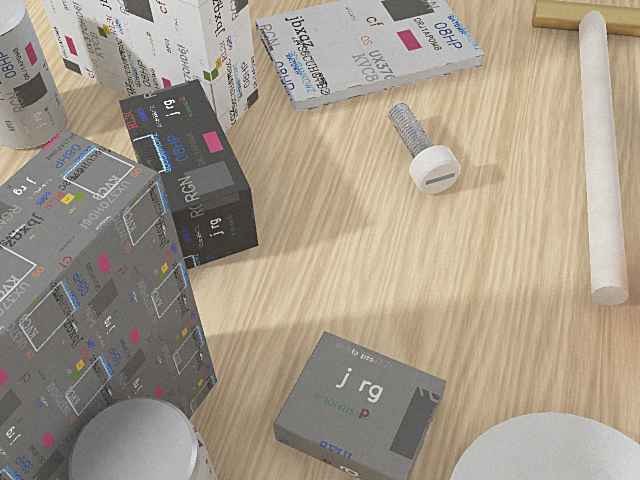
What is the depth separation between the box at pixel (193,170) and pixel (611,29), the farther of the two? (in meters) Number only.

0.183

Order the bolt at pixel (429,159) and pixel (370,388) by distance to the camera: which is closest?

pixel (370,388)

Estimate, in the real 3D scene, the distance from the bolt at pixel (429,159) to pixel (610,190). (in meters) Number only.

0.142

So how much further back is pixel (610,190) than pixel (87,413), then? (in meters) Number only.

0.205

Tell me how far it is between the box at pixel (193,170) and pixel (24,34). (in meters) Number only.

0.182

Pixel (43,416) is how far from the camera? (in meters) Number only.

0.346

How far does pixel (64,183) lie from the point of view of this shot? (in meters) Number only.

0.346

